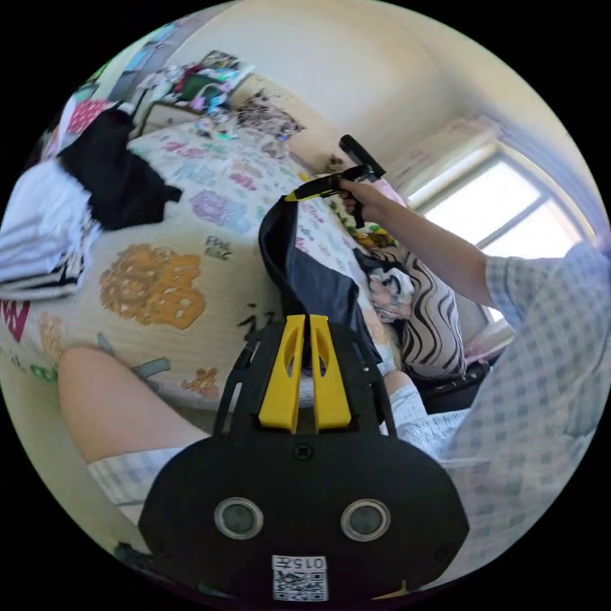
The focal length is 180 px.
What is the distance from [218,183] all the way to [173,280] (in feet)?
1.54

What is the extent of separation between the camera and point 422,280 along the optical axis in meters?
0.91

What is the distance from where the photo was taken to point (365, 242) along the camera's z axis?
1.38 m

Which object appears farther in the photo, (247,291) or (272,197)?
(272,197)

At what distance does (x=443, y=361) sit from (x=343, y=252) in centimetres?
74.9

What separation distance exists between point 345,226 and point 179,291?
132.8cm

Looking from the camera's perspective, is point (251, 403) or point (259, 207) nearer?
point (251, 403)

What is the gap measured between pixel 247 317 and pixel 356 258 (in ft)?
2.91

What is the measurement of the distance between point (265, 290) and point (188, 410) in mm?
301

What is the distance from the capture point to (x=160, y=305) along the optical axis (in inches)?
9.37

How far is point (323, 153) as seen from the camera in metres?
1.65

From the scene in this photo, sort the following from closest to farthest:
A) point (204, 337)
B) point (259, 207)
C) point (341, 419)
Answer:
point (341, 419)
point (204, 337)
point (259, 207)

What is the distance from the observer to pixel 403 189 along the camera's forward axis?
155.9 cm

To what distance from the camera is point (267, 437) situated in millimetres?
50

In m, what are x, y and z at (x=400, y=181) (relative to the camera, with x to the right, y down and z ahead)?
(1.070, -1.511, 1.583)

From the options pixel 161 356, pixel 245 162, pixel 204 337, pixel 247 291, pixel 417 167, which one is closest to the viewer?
pixel 161 356

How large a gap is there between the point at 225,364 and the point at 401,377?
62.9 centimetres

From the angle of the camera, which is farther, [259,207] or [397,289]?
[397,289]

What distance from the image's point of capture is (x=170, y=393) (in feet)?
0.69

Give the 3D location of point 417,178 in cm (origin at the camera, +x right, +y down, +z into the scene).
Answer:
(121.1, -147.7, 142.3)

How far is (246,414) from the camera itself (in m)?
0.06

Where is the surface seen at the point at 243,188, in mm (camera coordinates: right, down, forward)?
(-262, -499, 591)

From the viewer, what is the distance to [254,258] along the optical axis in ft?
1.47
